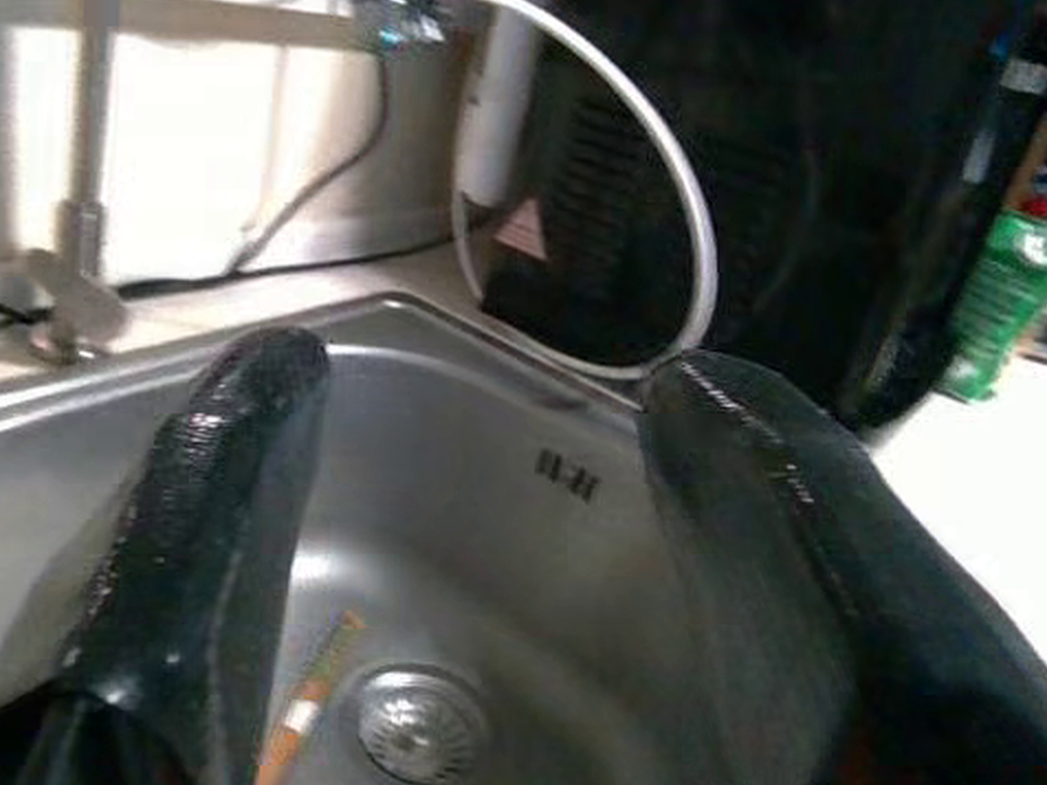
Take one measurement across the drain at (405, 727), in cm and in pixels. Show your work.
Physical span ≈ 8.4 cm
Edge pixels: (359, 727), (485, 727)
Apparent span = 485 − 359 = 126 px
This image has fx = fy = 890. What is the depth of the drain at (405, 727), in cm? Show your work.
Distance from the camera = focal length × physical span / apparent span = 890 × 8.4 / 126 = 59.3 cm
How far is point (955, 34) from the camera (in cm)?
47.6
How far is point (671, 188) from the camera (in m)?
0.597
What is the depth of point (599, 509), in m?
0.587
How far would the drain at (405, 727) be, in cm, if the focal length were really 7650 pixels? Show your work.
Distance from the camera = focal length × physical span / apparent span = 7650 × 8.4 / 126 = 510.0 cm
